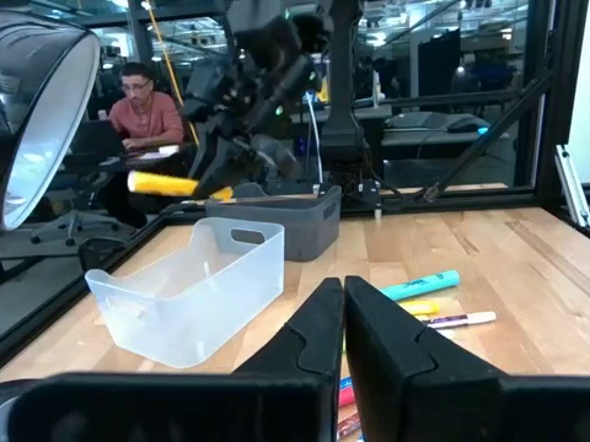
closest to lens, pixel [30, 168] or pixel [19, 244]: pixel [30, 168]
distant one of pixel [138, 242], pixel [140, 22]: pixel [140, 22]
true distance pixel [407, 287] to pixel [500, 240]: 9.3 inches
farther one between pixel [500, 74] and pixel [500, 240]: pixel [500, 74]
